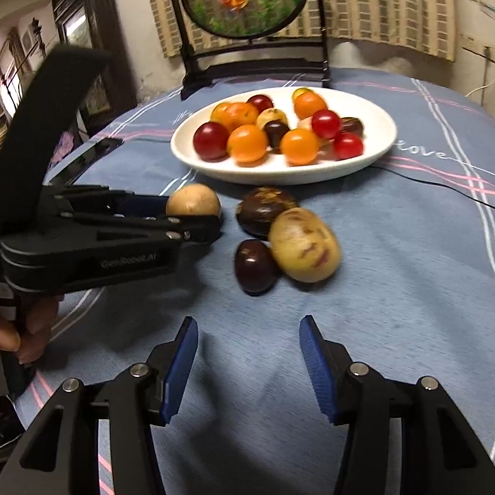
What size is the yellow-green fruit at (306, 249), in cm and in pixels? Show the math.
True size ≈ 4.5 cm
Opposite edges: (279, 214), (327, 277)
Apparent size = √((327 - 279)² + (277 - 214)²) = 79 px
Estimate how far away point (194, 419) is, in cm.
10.8
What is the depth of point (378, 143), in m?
0.211
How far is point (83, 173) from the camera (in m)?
0.341
